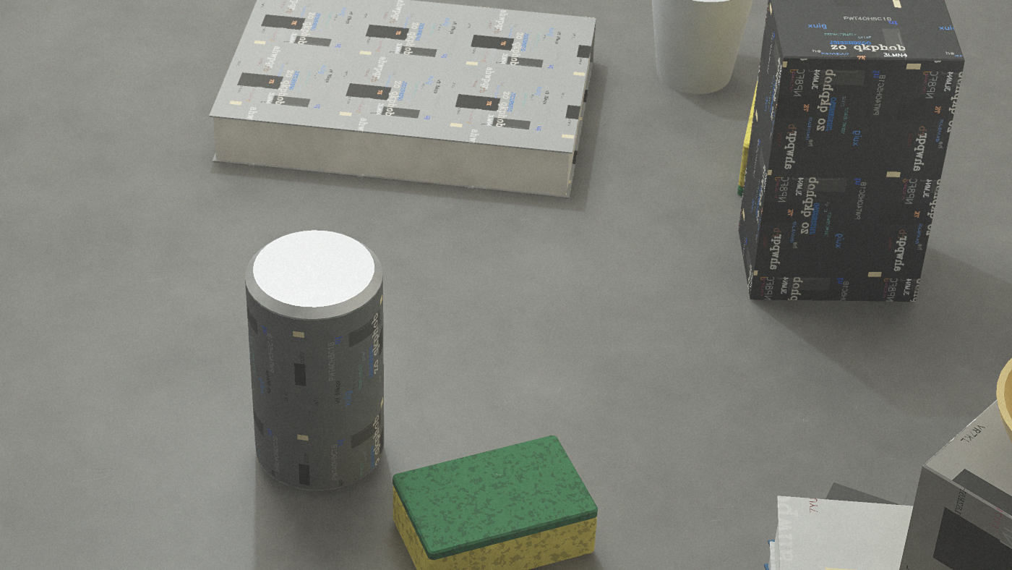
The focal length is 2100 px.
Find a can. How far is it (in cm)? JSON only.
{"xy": [316, 359], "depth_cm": 99.8}
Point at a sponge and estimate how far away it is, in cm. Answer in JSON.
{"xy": [496, 510], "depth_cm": 101.0}
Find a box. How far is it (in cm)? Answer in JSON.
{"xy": [847, 147], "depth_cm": 112.0}
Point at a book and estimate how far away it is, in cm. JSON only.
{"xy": [409, 93], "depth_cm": 127.4}
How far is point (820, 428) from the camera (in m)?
1.11
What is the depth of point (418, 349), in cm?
114.6
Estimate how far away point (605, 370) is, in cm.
113.8
